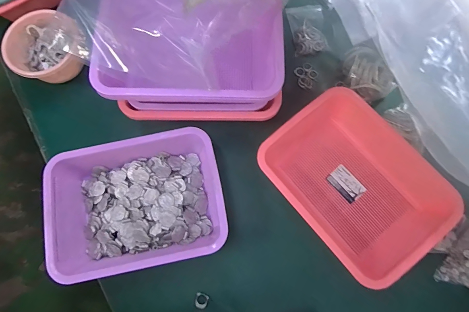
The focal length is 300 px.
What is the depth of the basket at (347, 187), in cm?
56.9
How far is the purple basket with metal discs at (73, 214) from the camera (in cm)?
56.5
